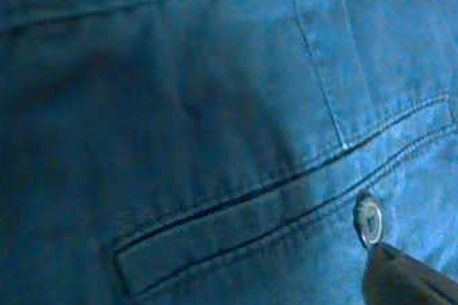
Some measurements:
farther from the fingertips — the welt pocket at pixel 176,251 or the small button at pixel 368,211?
small button

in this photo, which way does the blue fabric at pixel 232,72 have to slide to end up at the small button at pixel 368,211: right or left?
right

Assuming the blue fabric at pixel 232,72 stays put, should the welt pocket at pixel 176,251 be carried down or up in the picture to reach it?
up

